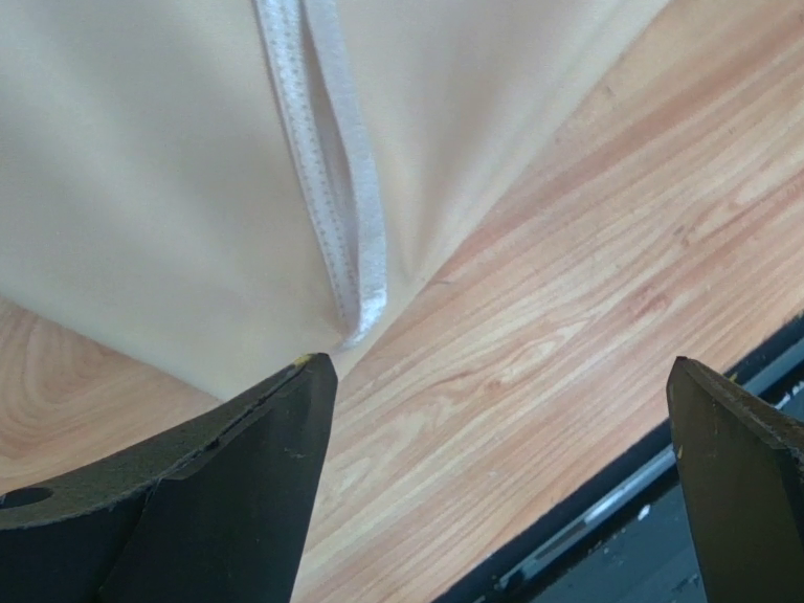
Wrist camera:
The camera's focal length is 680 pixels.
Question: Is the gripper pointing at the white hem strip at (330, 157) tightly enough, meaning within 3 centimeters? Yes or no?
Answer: no

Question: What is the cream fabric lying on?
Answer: The cream fabric is lying on a wooden surface.

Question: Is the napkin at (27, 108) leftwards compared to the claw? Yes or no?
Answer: yes

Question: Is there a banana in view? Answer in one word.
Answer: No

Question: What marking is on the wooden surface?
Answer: Streaky wood grain

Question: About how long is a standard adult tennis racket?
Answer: A standard adult tennis racket is about 69 centimetres (27 inches) long.

